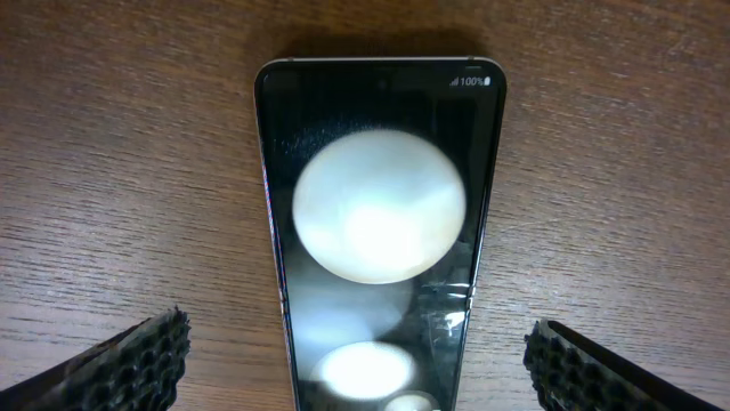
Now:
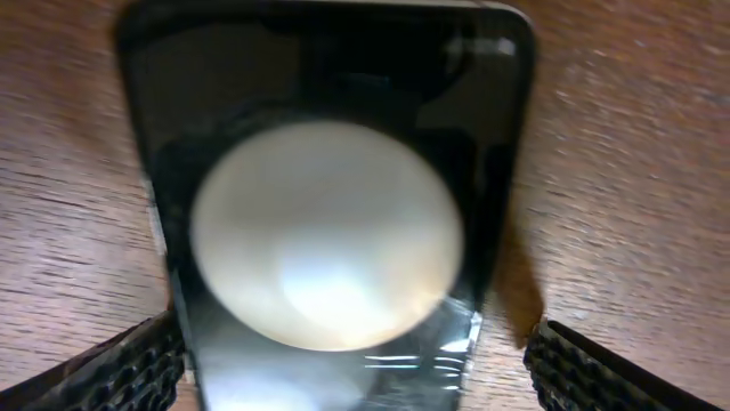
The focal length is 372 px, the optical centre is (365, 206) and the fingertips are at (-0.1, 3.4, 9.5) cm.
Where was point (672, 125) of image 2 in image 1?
[598, 121]
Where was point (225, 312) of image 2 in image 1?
[308, 257]
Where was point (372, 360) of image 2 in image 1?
[407, 290]
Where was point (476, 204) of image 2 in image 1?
[474, 178]
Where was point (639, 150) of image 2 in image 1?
[578, 138]
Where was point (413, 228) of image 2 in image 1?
[436, 194]
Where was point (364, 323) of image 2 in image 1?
[405, 260]
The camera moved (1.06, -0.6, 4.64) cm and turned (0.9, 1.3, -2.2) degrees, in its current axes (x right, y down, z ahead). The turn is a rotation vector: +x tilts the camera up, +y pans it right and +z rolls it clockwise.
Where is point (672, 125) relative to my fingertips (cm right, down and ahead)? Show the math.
In image 1: (598, 121)
Lens distortion: small
With the camera's turn undone = (598, 121) rotated by (-0.9, -1.3, 2.2) degrees = (589, 137)
Disparity in x = 589 - 672 = -83 px
Pixels from centre = 589 - 365 = 224 px
Depth = (focal length * move right - pixels from centre * move ahead) / disparity = (372 * 1.06 - 224 * 4.64) / (-83) = (394.32 - 1039.36) / (-83) = -645.04 / (-83) = 7.8 cm
Right of the camera = (x - centre x) * depth / focal length = (672 - 365) * 7.8 / 372 = 6.4 cm
Down from the camera = (y - centre y) * depth / focal length = (125 - 206) * 7.8 / 372 = -1.7 cm
Offset = (right, down, depth) - fingertips = (6.4, -1.7, 7.8) - (-0.1, 3.4, 9.5) = (6.5, -5.1, -1.7) cm
Between the fingers? no
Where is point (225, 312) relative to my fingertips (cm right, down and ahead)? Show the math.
In image 1: (308, 257)
Lens distortion: small
With the camera's turn undone = (308, 257) rotated by (-0.9, -1.3, 2.2) degrees = (297, 261)
Disparity in x = 297 - 225 = 72 px
Pixels from centre = 297 - 365 = -68 px
Depth = (focal length * move right - pixels from centre * move ahead) / disparity = (372 * 1.06 - (-68) * 4.64) / 72 = (394.32 - (-315.52)) / 72 = 709.84 / 72 = 9.9 cm
Right of the camera = (x - centre x) * depth / focal length = (225 - 365) * 9.9 / 372 = -3.7 cm
Down from the camera = (y - centre y) * depth / focal length = (312 - 206) * 9.9 / 372 = 2.8 cm
Offset = (right, down, depth) - fingertips = (-3.7, 2.8, 9.9) - (-0.1, 3.4, 9.5) = (-3.6, -0.6, 0.4) cm
Between the fingers? maybe
